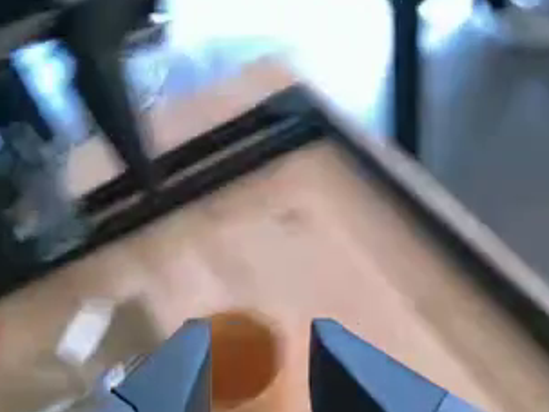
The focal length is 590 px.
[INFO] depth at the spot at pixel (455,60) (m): 2.055
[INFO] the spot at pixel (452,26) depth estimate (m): 2.204
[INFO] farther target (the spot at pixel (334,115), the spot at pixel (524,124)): spot at pixel (524,124)
